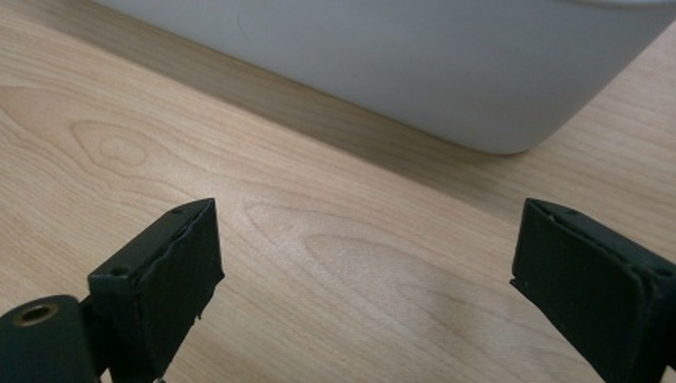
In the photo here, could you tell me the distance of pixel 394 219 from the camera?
5.43 inches

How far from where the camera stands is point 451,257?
131 mm

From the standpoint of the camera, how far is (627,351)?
0.062 m

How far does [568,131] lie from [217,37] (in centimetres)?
16.7

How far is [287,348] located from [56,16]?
0.223 metres

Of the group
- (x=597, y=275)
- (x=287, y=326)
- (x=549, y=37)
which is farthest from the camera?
(x=287, y=326)

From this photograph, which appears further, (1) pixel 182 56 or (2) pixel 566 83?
(1) pixel 182 56

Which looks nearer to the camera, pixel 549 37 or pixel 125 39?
pixel 549 37

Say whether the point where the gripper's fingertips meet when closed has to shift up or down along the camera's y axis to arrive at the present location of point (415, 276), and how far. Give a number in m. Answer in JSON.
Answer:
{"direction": "down", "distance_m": 0.025}

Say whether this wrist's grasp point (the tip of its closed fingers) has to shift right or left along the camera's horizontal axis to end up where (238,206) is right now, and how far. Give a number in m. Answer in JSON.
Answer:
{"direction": "left", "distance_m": 0.049}

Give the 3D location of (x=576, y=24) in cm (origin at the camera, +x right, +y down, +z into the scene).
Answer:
(6.0, -4.2, 8.6)

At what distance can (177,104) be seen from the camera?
6.52 inches

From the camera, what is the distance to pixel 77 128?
6.32 inches

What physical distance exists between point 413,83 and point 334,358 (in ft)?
0.331

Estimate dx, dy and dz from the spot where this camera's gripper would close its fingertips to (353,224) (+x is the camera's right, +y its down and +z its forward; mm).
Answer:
(-3, 6, 25)

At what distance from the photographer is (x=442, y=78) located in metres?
0.120

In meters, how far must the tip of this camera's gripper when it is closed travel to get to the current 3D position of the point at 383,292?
0.034

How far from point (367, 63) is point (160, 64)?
4.50 inches

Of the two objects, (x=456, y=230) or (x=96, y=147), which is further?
(x=96, y=147)

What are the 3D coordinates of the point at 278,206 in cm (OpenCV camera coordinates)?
(-2.4, 0.6, 14.1)

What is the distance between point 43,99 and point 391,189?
174 mm

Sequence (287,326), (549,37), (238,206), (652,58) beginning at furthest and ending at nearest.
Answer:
(652,58)
(238,206)
(287,326)
(549,37)

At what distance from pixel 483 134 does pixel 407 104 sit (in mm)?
32

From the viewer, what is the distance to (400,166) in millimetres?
148

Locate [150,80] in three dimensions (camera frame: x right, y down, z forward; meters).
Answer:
(-0.094, -0.055, 0.173)

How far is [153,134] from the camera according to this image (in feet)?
0.519

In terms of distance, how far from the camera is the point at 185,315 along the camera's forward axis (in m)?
0.075
